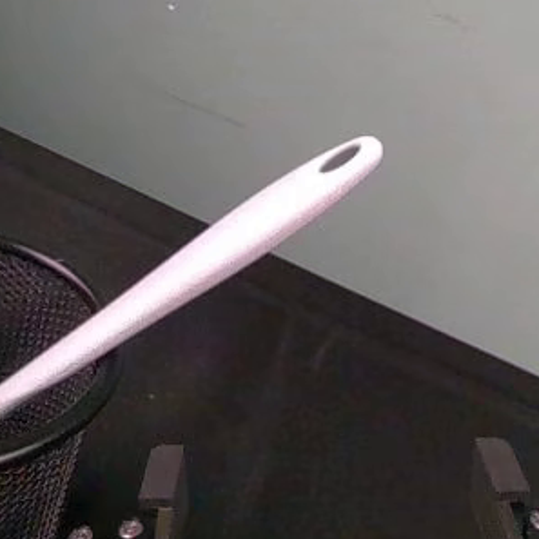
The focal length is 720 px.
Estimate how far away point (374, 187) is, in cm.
74.3
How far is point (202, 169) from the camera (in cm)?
79.7
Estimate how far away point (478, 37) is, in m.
0.659
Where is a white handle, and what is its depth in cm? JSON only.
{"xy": [294, 200], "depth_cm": 17.5}
